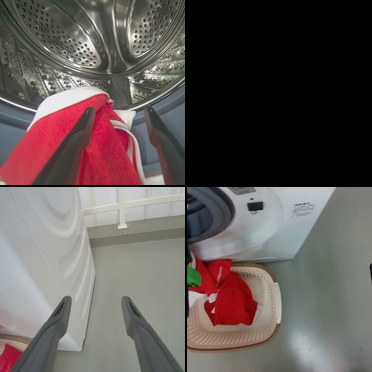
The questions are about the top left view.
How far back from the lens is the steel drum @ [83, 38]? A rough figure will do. 39 centimeters.
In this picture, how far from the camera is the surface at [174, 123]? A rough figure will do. 12 centimeters.
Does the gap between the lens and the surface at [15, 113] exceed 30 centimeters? No.
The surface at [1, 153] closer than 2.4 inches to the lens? No.
